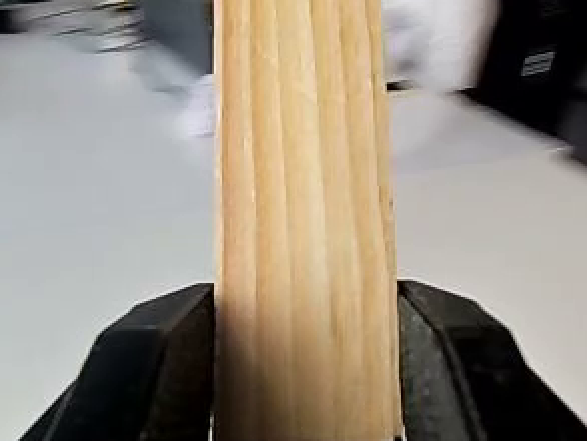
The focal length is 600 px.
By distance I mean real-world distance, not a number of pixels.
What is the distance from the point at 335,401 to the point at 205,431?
0.020 metres

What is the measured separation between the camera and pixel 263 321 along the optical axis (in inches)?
3.63

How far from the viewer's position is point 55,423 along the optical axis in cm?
6.1

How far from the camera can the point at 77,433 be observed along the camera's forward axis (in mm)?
59

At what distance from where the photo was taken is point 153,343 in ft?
0.231

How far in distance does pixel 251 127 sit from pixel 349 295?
32 mm

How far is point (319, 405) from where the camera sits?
0.089 m

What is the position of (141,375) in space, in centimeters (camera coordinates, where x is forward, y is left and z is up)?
(6.6, 1.7, -1.7)

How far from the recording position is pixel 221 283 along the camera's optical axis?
9.4cm

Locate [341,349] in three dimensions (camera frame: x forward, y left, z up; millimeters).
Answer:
(92, -7, -20)

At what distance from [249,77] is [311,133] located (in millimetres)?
14

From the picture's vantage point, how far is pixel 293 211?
3.85 inches

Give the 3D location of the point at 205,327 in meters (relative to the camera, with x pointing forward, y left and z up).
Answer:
(0.087, 0.013, -0.016)

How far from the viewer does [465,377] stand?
2.61 inches

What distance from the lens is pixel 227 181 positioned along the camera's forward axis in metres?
0.099

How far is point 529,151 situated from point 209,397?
80.6cm
